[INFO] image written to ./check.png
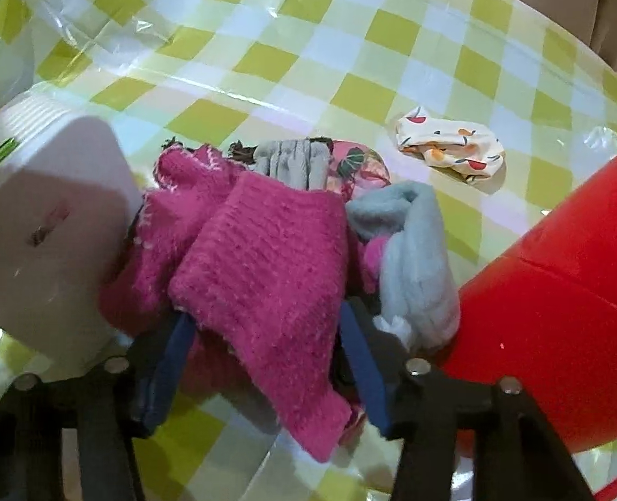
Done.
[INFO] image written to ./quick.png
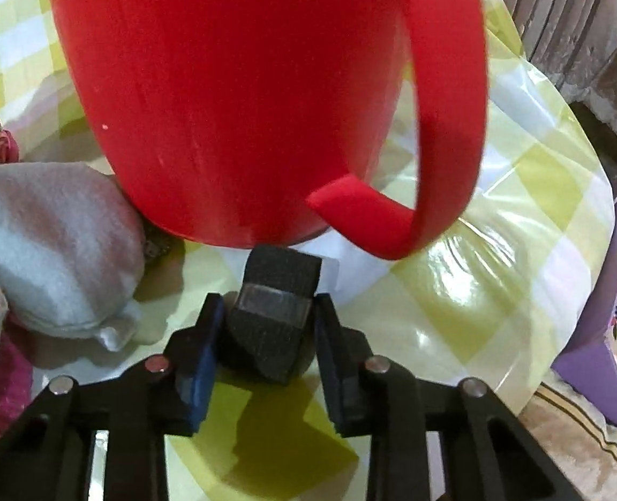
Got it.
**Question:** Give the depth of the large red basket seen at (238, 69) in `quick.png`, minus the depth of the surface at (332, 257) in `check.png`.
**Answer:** -7.8 centimeters.

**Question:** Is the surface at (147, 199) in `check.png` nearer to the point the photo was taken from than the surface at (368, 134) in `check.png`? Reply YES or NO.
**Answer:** YES.

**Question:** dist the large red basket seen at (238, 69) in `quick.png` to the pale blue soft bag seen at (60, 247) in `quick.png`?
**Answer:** Approx. 7.9 centimeters.

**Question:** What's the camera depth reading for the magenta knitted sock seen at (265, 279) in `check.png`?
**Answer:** Approx. 12.1 centimeters.

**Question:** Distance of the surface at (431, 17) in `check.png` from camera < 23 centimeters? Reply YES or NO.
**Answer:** NO.

